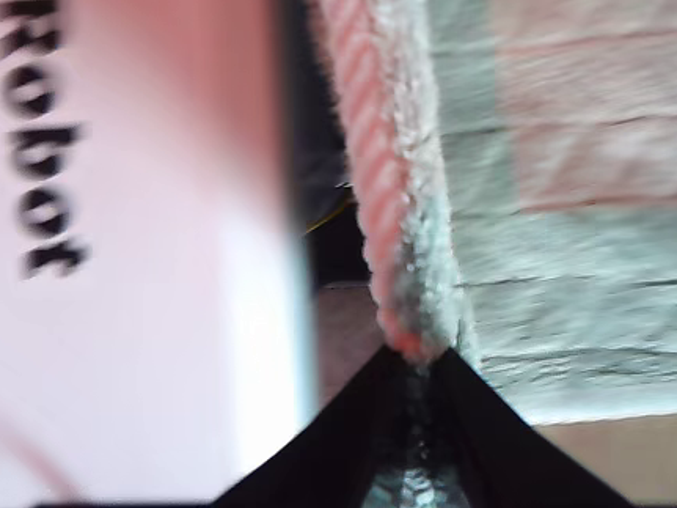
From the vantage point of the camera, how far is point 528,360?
0.20 metres

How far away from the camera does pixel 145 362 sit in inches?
8.90

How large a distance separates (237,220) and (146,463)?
0.08 m

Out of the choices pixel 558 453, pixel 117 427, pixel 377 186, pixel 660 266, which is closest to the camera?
pixel 558 453

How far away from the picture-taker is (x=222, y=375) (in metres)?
0.22

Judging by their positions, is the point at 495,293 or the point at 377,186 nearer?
the point at 377,186

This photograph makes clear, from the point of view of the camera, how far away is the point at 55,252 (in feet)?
0.74

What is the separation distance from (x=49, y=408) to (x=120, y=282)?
49 mm

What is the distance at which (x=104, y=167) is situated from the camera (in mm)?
215

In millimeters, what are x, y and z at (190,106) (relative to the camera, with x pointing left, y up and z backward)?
(42, 42, -205)

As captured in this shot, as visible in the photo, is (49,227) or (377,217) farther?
(49,227)

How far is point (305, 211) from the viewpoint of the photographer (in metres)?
0.21

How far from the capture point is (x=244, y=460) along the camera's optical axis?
0.739 ft

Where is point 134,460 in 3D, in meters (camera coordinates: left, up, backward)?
(0.063, -0.064, -0.234)

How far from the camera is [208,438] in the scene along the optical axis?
0.23m

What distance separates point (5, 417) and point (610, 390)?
7.38 inches

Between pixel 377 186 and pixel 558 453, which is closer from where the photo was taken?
pixel 558 453

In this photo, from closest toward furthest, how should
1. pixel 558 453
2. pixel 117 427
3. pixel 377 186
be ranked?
pixel 558 453 < pixel 377 186 < pixel 117 427

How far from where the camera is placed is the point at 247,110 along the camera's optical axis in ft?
0.66

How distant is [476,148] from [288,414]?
98mm

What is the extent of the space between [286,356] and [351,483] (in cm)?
13.4

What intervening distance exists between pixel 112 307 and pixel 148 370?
22 millimetres

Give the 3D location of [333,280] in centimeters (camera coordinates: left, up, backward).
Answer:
(0.1, -0.8, -20.9)
